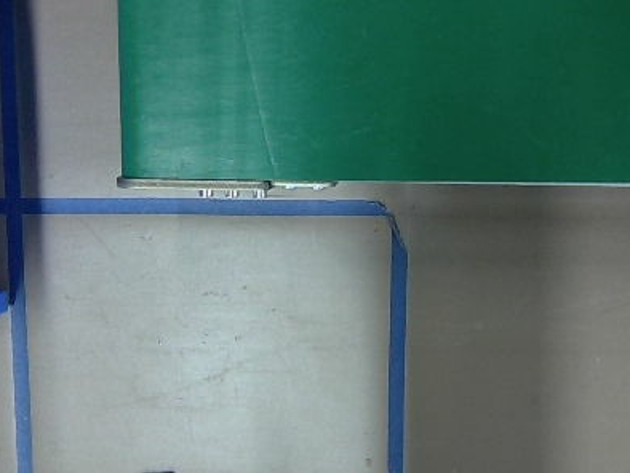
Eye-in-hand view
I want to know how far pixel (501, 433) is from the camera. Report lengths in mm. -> Pixel (501, 433) sits about 470 millimetres away.
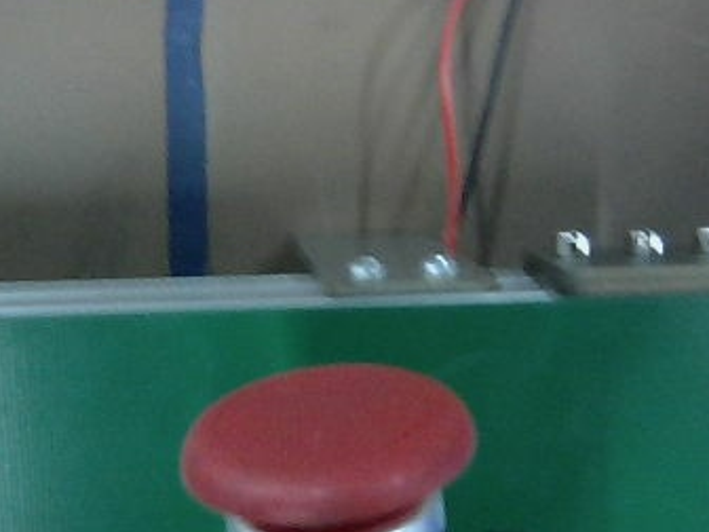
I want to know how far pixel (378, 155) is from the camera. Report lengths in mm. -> Pixel (378, 155) sits about 253 millimetres away.
